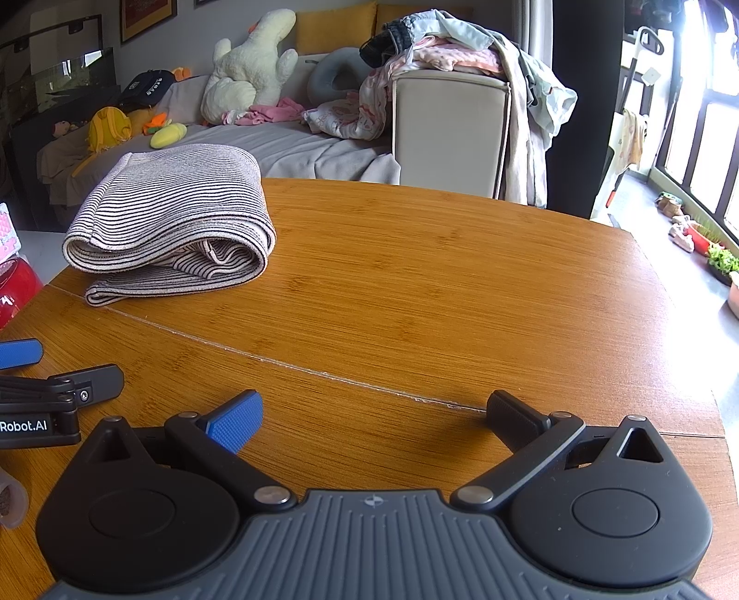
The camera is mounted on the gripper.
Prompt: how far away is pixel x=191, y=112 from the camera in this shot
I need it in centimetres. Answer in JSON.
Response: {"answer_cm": 138.0}

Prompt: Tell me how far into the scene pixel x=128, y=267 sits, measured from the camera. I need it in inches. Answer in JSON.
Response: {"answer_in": 7.5}

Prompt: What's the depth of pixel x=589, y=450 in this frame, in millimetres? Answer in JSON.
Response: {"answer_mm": 74}

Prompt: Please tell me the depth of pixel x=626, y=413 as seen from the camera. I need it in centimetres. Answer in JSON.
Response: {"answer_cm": 14.2}

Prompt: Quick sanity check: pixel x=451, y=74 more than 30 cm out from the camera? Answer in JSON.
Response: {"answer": true}

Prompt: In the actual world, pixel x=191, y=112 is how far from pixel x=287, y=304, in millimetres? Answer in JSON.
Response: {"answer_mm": 1791}

